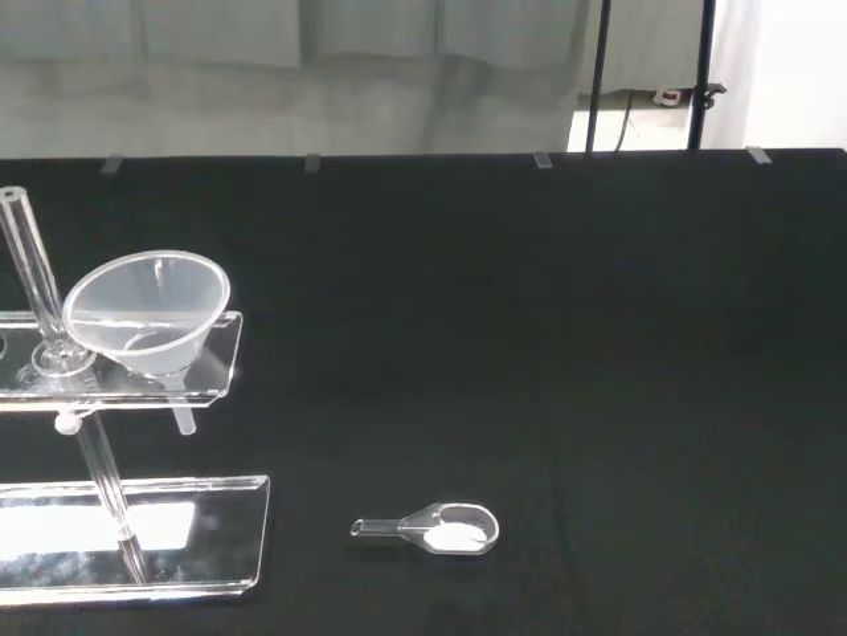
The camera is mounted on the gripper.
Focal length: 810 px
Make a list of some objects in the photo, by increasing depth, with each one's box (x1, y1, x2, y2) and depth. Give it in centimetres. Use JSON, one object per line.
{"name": "clear plastic funnel", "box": [64, 250, 230, 378], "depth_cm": 49.3}
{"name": "clear acrylic stand", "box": [0, 187, 270, 606], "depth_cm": 58.2}
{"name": "clear plastic scoop", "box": [351, 504, 499, 555], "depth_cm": 58.5}

